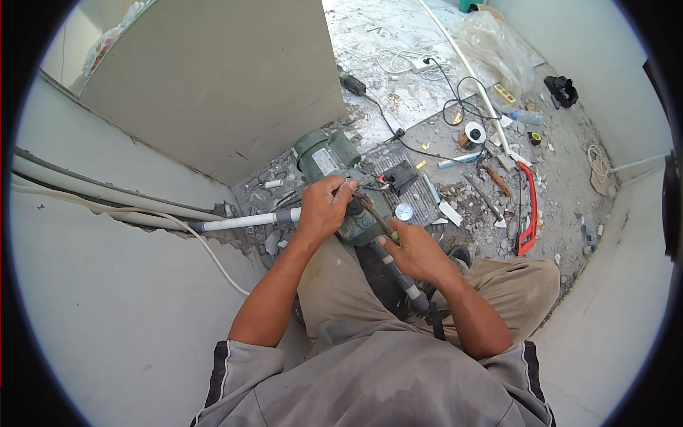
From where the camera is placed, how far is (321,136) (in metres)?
0.614

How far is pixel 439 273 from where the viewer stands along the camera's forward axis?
304 millimetres

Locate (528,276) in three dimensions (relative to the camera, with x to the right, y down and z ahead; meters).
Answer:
(0.371, 0.142, 0.310)

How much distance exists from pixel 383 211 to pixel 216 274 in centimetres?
48.5

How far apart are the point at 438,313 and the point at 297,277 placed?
38.8 centimetres

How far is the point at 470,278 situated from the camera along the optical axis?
1.857ft

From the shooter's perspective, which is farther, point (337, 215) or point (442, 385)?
point (337, 215)

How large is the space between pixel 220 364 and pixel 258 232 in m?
0.641

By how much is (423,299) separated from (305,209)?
16.90 inches

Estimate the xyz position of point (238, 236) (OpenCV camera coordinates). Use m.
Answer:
(-0.420, 0.122, 0.786)

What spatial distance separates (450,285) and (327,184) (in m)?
0.253

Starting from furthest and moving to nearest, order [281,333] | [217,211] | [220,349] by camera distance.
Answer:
[217,211]
[281,333]
[220,349]

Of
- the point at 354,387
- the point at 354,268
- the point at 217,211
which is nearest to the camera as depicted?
the point at 354,387

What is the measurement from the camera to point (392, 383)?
19.3 cm

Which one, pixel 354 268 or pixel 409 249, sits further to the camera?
pixel 354 268

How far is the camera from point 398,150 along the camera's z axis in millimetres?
751

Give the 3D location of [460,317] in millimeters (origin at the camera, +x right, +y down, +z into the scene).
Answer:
(188, 182, 287)

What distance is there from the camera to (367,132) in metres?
0.862

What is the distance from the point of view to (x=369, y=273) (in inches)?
31.37

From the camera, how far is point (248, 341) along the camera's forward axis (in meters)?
0.280

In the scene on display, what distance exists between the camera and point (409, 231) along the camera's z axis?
0.348m

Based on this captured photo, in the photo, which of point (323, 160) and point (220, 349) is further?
point (323, 160)

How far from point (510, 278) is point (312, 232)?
0.427 meters
